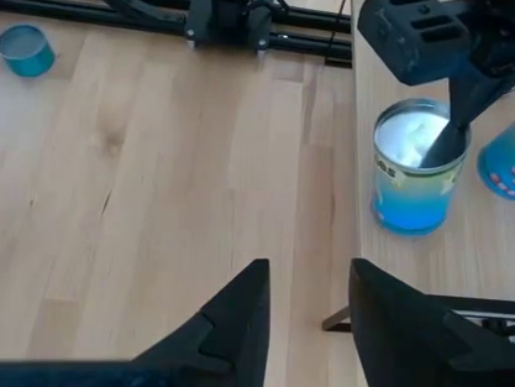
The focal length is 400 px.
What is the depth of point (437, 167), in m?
0.271
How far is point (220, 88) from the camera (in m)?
0.582
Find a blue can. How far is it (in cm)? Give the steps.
Position in the image: (24, 47)
Endpoints: (13, 26), (38, 76)
Size in pixels = √((38 − 13)² + (76 − 26)²) = 56 px
Actual size ≈ 7.3 cm
Depth = focal length × actual size ÷ size in pixels = 400 × 7.3 ÷ 56 = 52.1 cm
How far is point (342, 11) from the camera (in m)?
0.665
